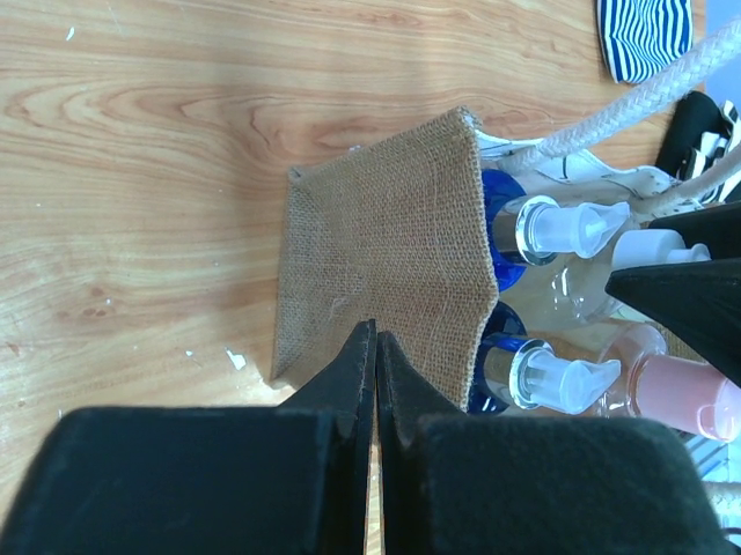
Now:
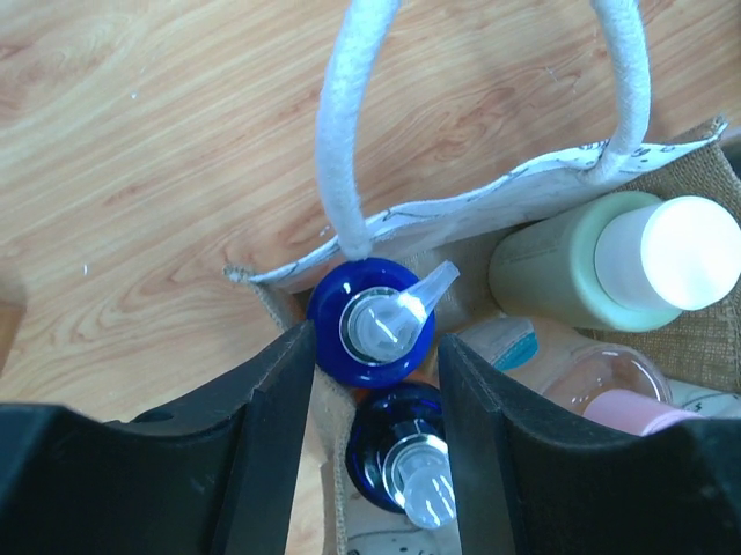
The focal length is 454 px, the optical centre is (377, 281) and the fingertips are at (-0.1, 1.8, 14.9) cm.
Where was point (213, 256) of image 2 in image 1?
[239, 110]
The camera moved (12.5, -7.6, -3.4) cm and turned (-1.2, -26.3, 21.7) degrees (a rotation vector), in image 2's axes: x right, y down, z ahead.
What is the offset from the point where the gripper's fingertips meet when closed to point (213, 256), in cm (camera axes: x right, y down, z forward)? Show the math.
In image 1: (239, 110)
Lens distortion: small
Without the rotation = (239, 110) rotated by (1.2, 26.3, -21.7) degrees = (395, 131)
Shift in x = 395 - 213 = 182 px
Pixels from centre = 395 - 377 = 18 px
Depth = (focal length · move right - pixels from centre · move ahead) / shift = (454 · 12.5 - 18 · (-3.4)) / 182 = (5675 - (-61.2)) / 182 = 5736.2 / 182 = 31.5 cm
Right of the camera = (x - centre x) · depth / focal length = (213 - 377) · 31.5 / 454 = -11.4 cm
Down from the camera = (y - centre y) · depth / focal length = (256 - 281) · 31.5 / 454 = -1.7 cm
From the fingertips = (right, down, depth) - fingertips = (-11.4, -1.7, 31.5) - (-0.1, 1.8, 14.9) = (-11.3, -3.5, 16.6) cm
Is that point where the fingertips would close? no
